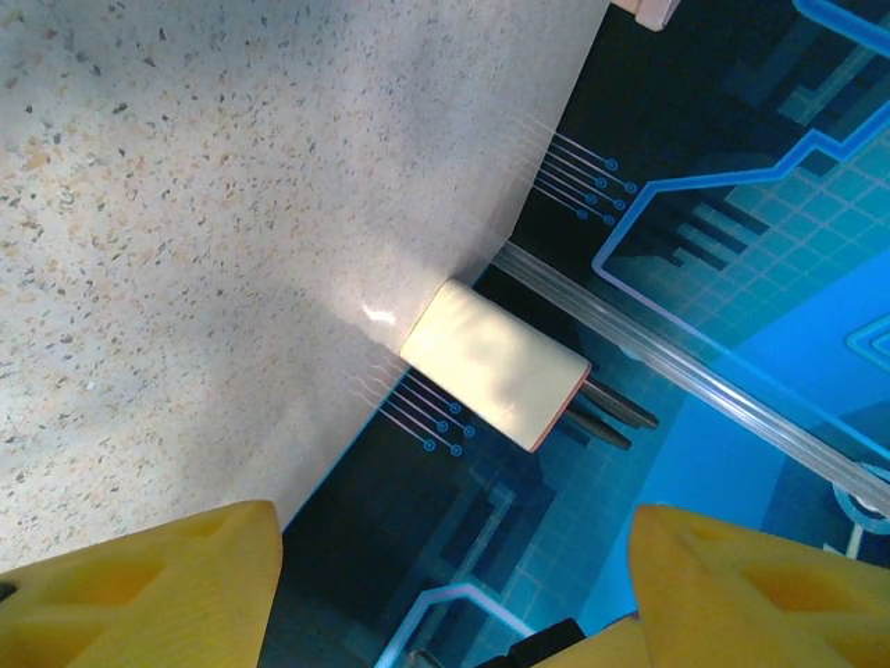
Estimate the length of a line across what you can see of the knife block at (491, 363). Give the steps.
True size ≈ 12.2 cm
Opposite edges: (464, 404), (521, 320)
Apparent size = √((521 - 464)² + (404 - 320)²) = 102 px
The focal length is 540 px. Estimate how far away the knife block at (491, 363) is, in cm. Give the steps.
Depth = focal length × true size / apparent size = 540 × 12.2 / 102 = 64.6 cm
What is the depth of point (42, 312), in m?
0.157
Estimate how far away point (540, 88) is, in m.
0.509
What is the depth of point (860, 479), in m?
0.872
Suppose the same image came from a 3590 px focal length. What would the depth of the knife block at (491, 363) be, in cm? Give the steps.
Depth = focal length × true size / apparent size = 3590 × 12.2 / 102 = 429.4 cm
